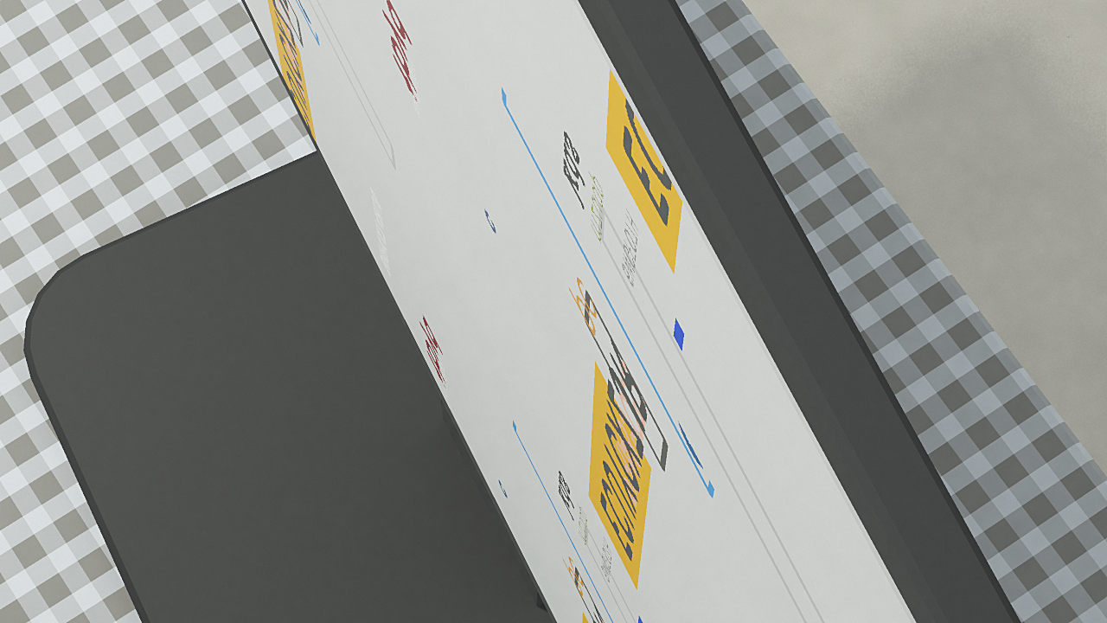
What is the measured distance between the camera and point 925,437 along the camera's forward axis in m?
0.770

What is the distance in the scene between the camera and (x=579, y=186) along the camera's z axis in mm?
388

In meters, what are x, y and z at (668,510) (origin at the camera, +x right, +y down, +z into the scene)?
(0.017, 0.029, 0.431)

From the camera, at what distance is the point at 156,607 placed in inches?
29.30

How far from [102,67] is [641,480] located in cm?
39.7

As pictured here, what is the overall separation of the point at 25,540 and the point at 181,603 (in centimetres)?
4.7

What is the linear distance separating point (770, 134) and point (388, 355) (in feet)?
0.396

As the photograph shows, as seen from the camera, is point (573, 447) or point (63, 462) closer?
point (573, 447)

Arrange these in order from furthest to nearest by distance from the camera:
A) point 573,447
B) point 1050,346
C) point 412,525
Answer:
point 1050,346
point 412,525
point 573,447

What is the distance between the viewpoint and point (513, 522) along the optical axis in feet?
2.042

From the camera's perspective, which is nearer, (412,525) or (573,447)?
(573,447)

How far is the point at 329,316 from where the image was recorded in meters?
0.770

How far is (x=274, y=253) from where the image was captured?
776 mm

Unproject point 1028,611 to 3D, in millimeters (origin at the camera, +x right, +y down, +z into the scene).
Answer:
(121, 76, 755)

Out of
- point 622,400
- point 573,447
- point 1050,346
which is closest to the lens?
point 622,400

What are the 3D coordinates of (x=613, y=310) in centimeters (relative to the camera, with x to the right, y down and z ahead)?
(0.8, 0.0, 40.3)

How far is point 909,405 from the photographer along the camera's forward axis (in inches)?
30.44

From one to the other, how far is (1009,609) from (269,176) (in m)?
0.495

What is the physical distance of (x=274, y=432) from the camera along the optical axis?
76.0cm

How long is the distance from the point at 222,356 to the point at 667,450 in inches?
14.56

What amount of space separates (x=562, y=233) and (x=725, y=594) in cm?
5.6

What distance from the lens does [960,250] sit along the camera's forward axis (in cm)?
151.5

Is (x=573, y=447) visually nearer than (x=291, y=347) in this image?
Yes
